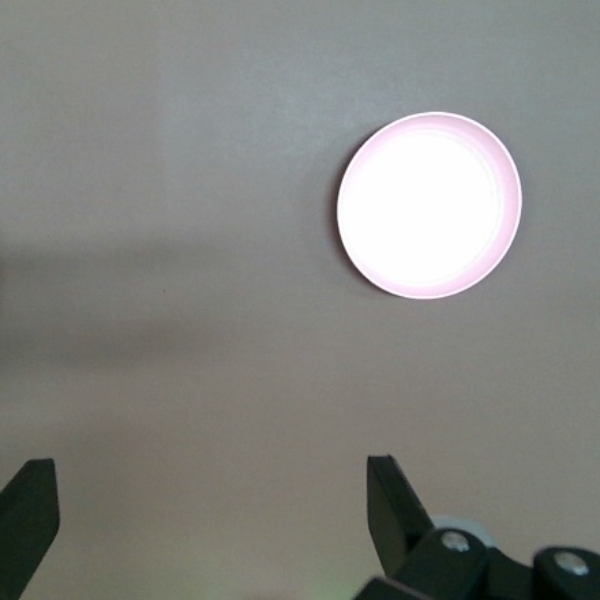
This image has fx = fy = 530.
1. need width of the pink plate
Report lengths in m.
Just about 0.197m.
